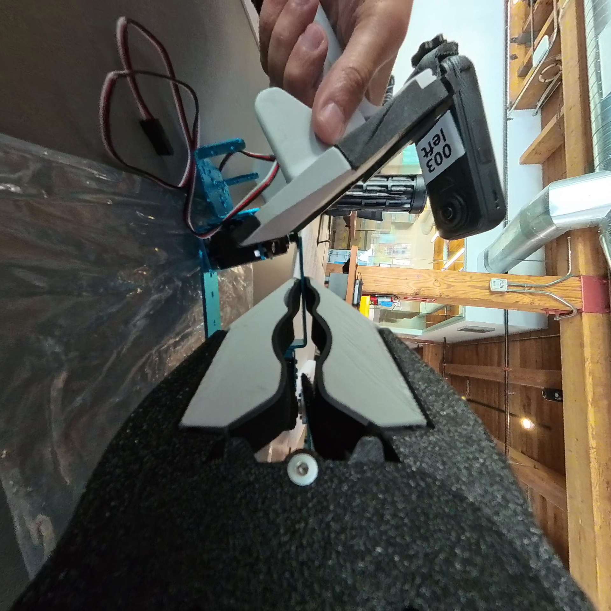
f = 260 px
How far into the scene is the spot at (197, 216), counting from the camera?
151 mm
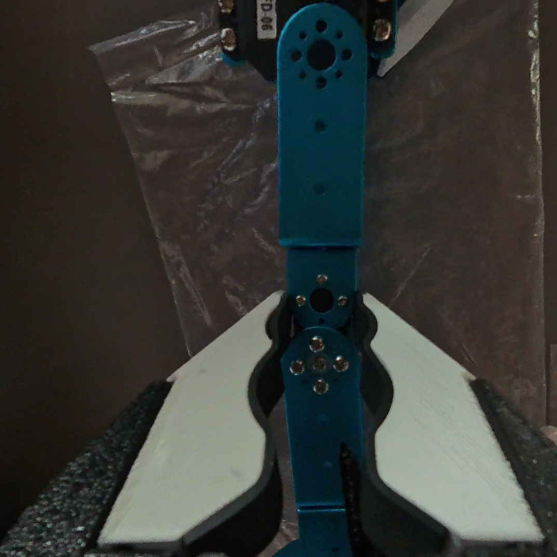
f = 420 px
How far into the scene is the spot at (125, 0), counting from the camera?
204 mm
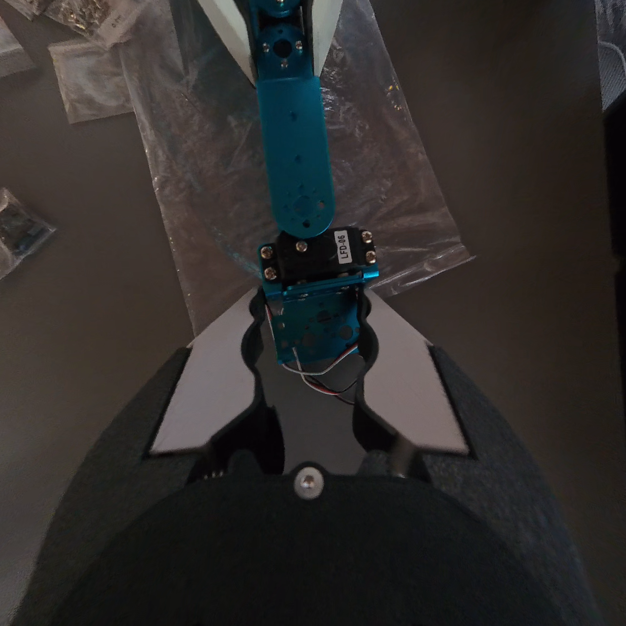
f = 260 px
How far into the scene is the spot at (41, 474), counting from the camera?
142 mm
